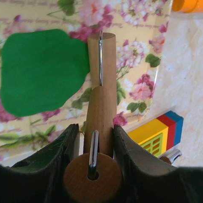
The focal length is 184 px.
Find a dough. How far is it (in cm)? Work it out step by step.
Pixel: (40, 72)
Edges: (39, 31), (48, 110)
Apparent size = sqrt((48 - 39)^2 + (110 - 31)^2) = 80 px
Physical size ≈ 9.0 cm
Distance = focal length * physical size / apparent size = 184 * 9.0 / 80 = 20.7 cm
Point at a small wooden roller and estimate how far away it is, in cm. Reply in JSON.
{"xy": [102, 59], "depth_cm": 19.0}
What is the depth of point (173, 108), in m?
0.359
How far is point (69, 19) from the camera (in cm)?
18.7
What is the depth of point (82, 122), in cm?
26.0
